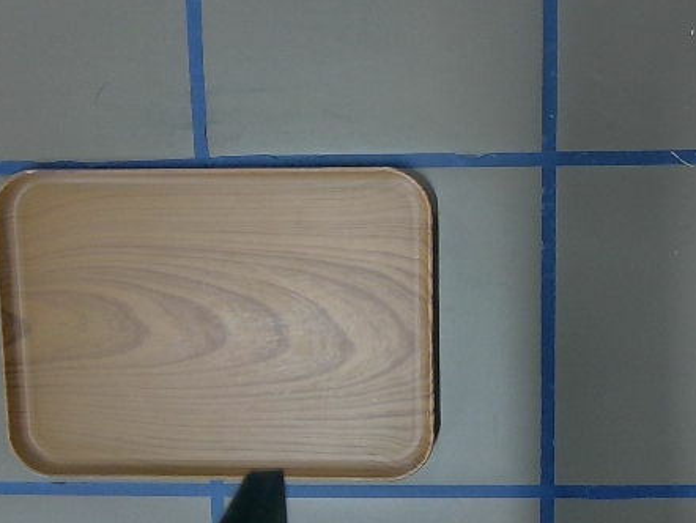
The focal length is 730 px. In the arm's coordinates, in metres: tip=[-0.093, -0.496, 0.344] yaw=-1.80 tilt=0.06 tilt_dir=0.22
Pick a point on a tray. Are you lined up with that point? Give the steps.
Tray: pixel (210, 323)
Going straight down, the gripper lands at: (482, 276)
Offset right in the picture ≈ -0.196 m
Offset up in the picture ≈ -0.029 m
Picture right, in the arm's axes = (cos(yaw), sin(yaw)) = (cos(-1.80), sin(-1.80)) = (-0.227, -0.974)
Picture up, in the arm's axes = (-sin(yaw), cos(yaw)) = (0.974, -0.227)
Move = offset right · picture right + offset up · picture up = -0.196 · (-0.227, -0.974) + (-0.029) · (0.974, -0.227) = (0.016, 0.197) m
Goal = tip + move = (-0.093, -0.496) + (0.016, 0.197) = (-0.077, -0.299) m
Distance to move = √(0.016² + 0.197²) = 0.198 m
Lined up (within 0.02 m)? 0.198 ≥ 0.02, so no
